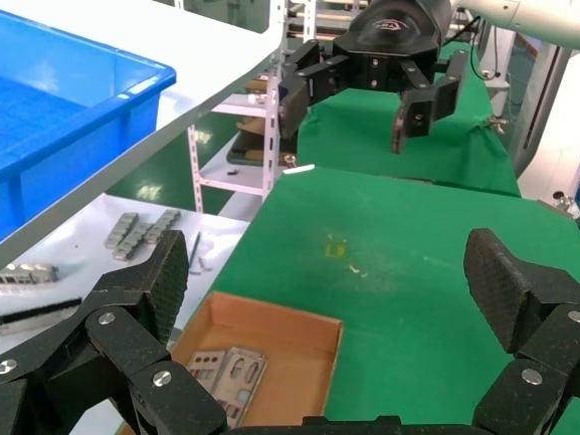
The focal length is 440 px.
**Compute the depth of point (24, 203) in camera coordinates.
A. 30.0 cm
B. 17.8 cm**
A

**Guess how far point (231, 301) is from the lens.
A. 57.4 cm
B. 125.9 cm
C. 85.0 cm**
A

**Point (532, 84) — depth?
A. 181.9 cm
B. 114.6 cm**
A

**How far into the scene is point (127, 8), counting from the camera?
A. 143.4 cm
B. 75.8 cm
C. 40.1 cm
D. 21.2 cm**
B

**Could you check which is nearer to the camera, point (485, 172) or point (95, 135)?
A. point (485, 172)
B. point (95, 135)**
B

